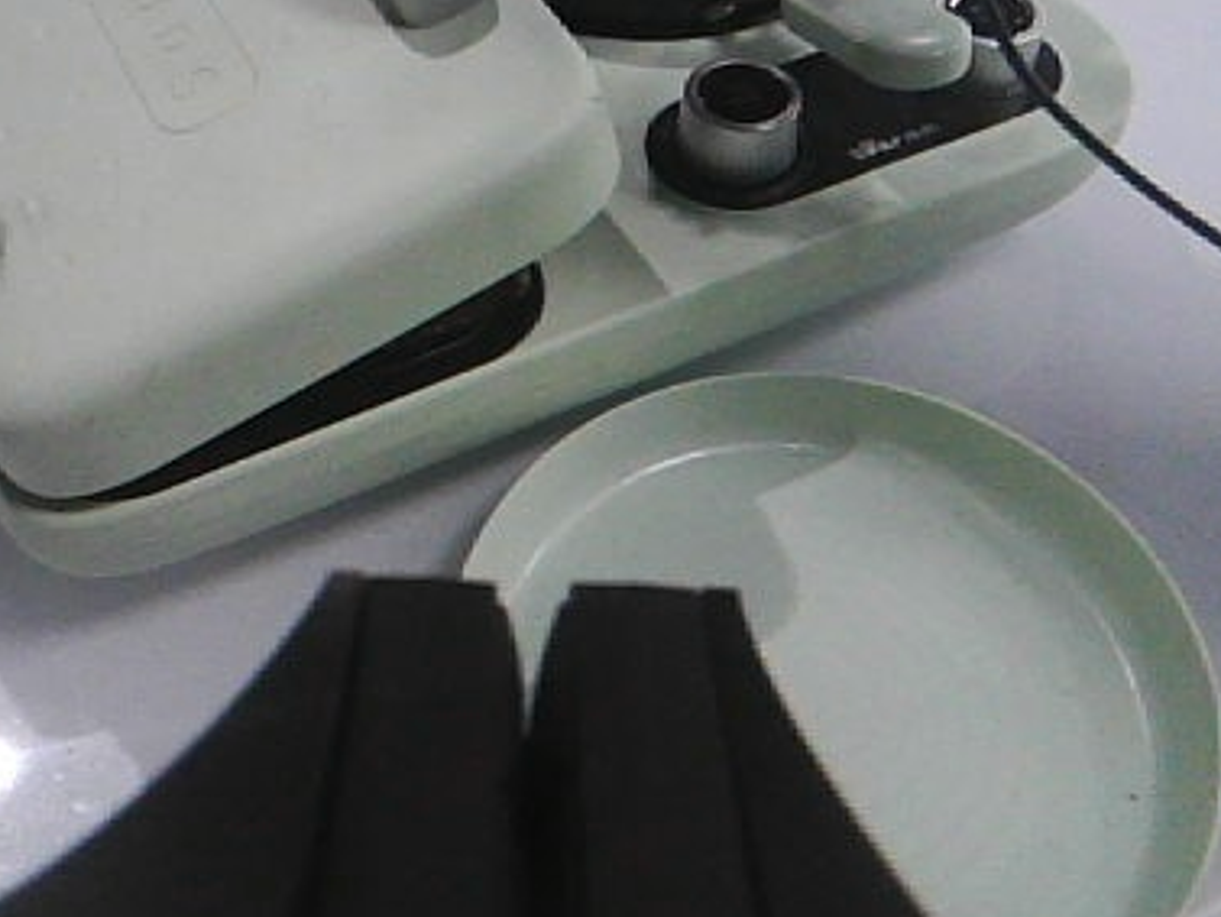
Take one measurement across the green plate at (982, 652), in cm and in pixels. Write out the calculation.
Physical size: about 17.7 cm
Edge pixels: (603, 419), (1199, 867)
Size in pixels = sqrt((1199 - 603)^2 + (867 - 419)^2) = 746 px
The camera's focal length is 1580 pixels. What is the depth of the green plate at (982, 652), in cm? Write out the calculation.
Depth = focal length * physical size / size in pixels = 1580 * 17.7 / 746 = 37.5 cm
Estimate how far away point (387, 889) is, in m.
0.082
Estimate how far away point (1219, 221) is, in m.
0.516
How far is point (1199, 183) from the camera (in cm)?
52.8
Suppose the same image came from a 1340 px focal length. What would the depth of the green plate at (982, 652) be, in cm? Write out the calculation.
Depth = focal length * physical size / size in pixels = 1340 * 17.7 / 746 = 31.8 cm
